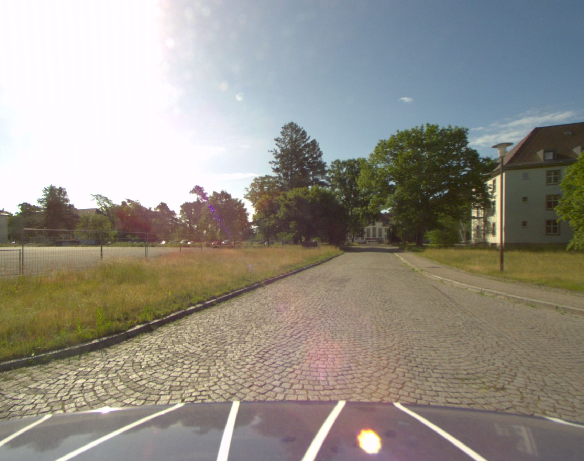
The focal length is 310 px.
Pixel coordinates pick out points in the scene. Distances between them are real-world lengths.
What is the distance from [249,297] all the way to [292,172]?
69560 millimetres

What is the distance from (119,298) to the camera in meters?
7.35

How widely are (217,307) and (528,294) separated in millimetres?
9476

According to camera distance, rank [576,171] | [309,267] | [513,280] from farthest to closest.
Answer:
[576,171]
[309,267]
[513,280]

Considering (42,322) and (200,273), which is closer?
(42,322)

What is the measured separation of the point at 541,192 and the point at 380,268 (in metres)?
42.8

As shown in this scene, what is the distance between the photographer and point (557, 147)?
5425 cm

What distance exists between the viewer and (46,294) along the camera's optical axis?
7226 mm

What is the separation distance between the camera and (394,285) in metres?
13.0

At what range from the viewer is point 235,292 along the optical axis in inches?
377

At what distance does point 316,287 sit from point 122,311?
725cm

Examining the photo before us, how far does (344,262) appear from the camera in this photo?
26.4 m

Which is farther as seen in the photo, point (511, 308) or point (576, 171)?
point (576, 171)

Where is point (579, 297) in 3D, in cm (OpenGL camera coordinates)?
(763, -187, -1003)

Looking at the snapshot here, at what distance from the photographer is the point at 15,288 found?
24.9ft

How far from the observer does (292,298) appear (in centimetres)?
952

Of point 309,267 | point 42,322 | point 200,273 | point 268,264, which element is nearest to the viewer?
point 42,322

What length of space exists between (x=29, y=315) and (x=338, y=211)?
171 ft

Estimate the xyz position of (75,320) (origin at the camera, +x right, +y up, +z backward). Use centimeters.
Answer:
(-388, -162, -494)

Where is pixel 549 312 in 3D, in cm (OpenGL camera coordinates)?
(603, -201, -870)

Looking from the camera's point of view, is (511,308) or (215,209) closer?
(511,308)

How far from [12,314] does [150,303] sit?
8.94 ft

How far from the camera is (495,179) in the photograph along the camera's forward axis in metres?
56.8
